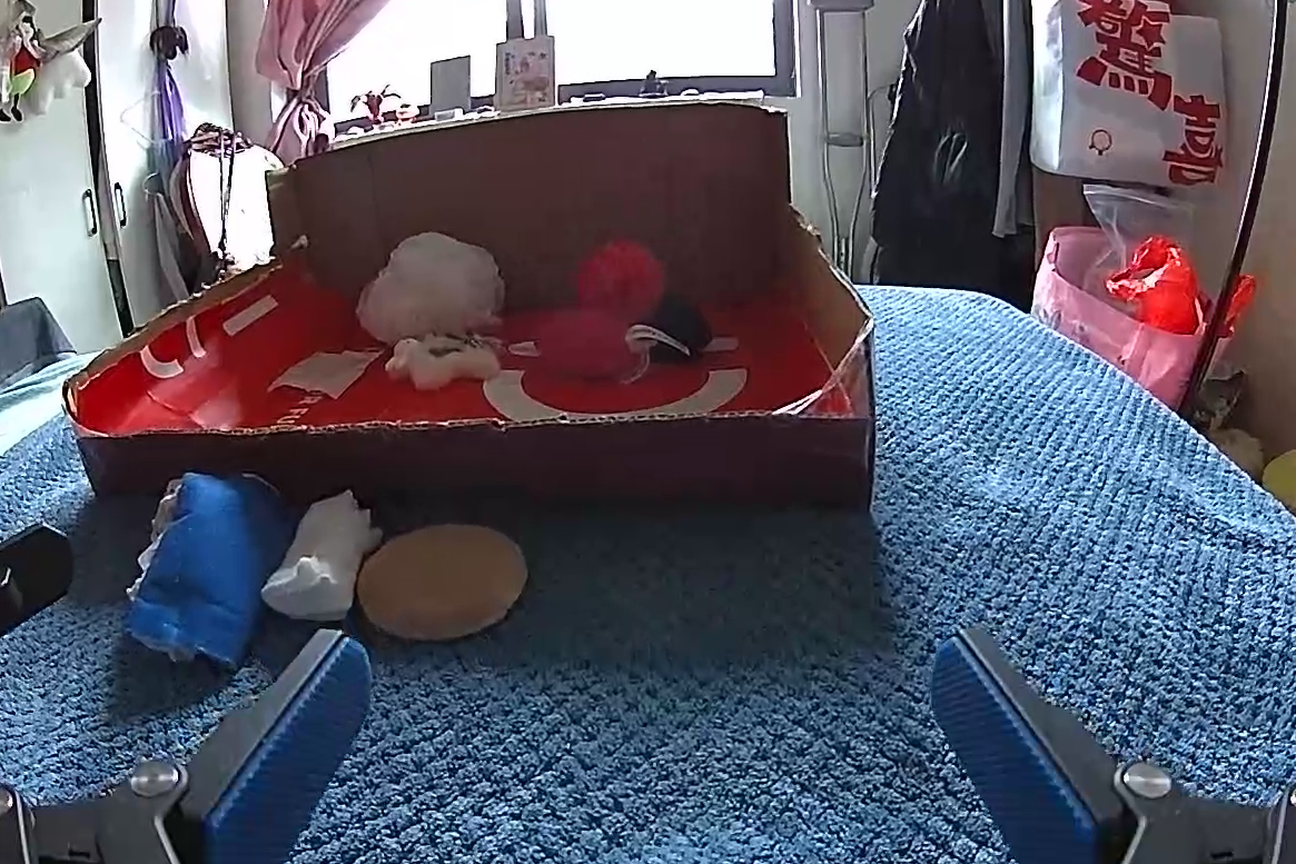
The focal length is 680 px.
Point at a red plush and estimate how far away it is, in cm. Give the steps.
Location: (619, 278)
Edge pixels: (585, 262), (660, 300)
Span in the image = √((660 − 585)² + (300 − 262)²) = 84 px
Real span ≈ 5.0 cm
Distance = focal length × real span ÷ span in the image = 680 × 5.0 ÷ 84 = 40.5 cm
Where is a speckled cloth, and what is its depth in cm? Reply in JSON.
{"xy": [649, 845], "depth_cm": 12.7}
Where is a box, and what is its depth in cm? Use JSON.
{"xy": [247, 378], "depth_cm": 35.7}
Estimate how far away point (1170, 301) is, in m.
0.633
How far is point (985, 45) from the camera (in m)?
0.938
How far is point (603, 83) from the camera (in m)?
1.842
